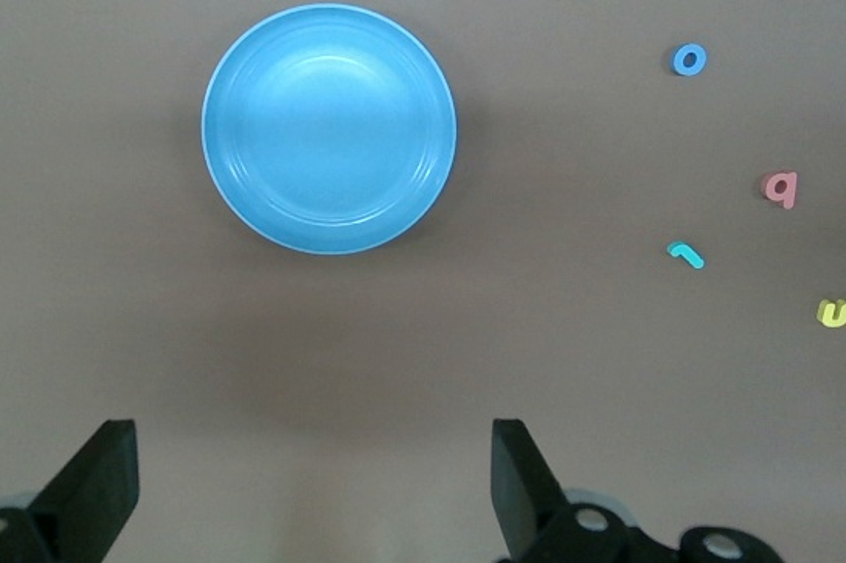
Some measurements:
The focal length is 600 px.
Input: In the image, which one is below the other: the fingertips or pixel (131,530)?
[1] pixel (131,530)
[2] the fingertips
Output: [1]
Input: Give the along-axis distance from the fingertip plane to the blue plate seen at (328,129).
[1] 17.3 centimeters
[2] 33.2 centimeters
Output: [2]
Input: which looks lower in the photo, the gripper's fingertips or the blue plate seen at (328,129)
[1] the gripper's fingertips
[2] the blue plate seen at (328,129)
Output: [1]
